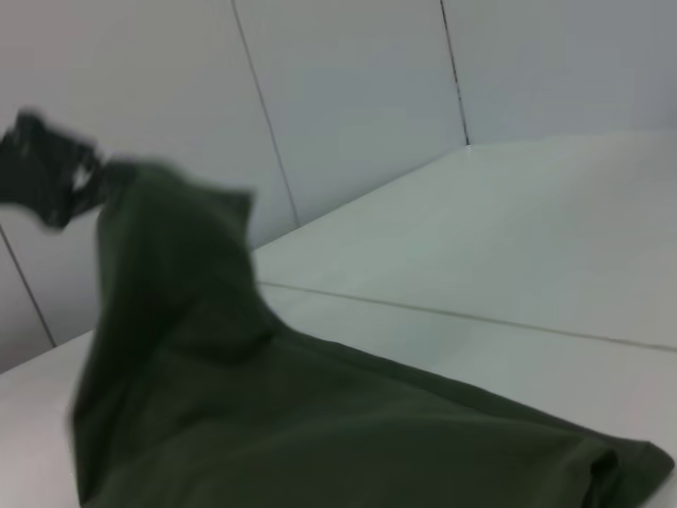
> The pale panelled wall at pixel 349,95 closer than the surface at 457,130? Answer yes or no.
yes
> Which of these is closer to the viewer: the surface at 291,22 or the surface at 274,288?
the surface at 274,288
> Distance of the surface at 304,118 relative to the surface at 457,130?
35.3cm
> So how far away from us is the surface at 451,139 in this picture?
123.0cm
> Give the 3D distance separating the surface at 162,338 and the pale panelled wall at pixel 349,95.
65.7cm
> How much distance separates the camera from the surface at 422,259?
72.6cm
